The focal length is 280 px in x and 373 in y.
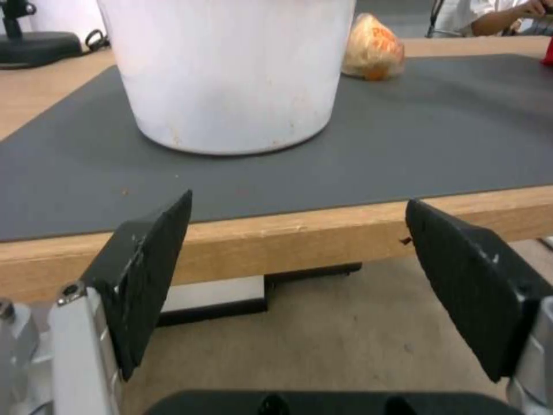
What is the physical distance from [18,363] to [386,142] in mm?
253

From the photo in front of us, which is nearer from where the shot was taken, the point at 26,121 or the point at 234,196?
the point at 234,196

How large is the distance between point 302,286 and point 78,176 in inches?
42.82

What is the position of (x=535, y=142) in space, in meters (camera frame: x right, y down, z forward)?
(0.238, -0.045, 0.255)

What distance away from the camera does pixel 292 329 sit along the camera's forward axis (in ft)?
3.555

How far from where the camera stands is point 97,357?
62 millimetres

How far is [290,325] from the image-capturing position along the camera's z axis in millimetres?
1091

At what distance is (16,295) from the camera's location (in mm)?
159

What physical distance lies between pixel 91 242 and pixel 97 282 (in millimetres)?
96

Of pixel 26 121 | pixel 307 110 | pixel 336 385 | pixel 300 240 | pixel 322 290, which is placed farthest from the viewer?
pixel 322 290

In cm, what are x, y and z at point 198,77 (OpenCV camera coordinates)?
(-5.1, -6.4, 18.4)

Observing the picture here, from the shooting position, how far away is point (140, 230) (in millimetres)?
94

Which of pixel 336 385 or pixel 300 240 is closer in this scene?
pixel 300 240

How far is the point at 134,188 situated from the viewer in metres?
0.190

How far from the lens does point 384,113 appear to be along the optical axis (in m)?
0.304

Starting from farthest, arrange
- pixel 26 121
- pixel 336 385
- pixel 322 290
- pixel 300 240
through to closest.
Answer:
1. pixel 322 290
2. pixel 336 385
3. pixel 26 121
4. pixel 300 240

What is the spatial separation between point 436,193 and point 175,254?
17.1 cm

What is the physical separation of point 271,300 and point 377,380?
1.483ft

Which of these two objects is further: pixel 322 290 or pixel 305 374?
pixel 322 290

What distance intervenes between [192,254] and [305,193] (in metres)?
0.078

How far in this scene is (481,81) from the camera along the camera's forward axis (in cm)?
41.1

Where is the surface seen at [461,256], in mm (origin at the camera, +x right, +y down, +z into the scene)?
(61, 12, 92)

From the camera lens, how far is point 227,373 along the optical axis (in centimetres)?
96.8
